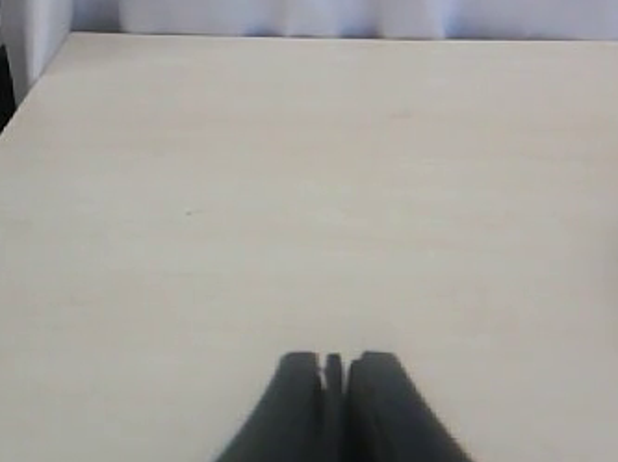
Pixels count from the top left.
### How far back from the lens is pixel (234, 108)?
Pixel (234, 108) sits about 23.6 inches away.

### Please report the distance between the lens and pixel (15, 425).
Roughly 14.9 inches from the viewpoint.

### At what distance from the camera does pixel (283, 195) appear?
Depth: 19.9 inches.

### Which has the larger depth value, pixel (585, 58) or pixel (218, 379)?
Probably pixel (585, 58).

### Let me know whether pixel (93, 409) is farther from the camera than 35 inches. True or false?
False

### From pixel (585, 58), how far is pixel (15, 425)?
Best guess: 18.2 inches.

